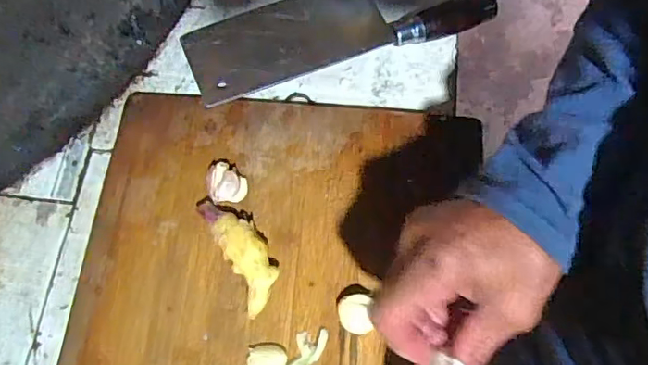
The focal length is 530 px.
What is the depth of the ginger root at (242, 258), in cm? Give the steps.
Opposite edges: (205, 196), (261, 312)
True span ≈ 10.2 cm
Span in pixels = √((261 - 205)² + (312 - 196)²) = 129 px
Distance = focal length × true span / span in pixels = 530 × 10.2 / 129 = 41.9 cm
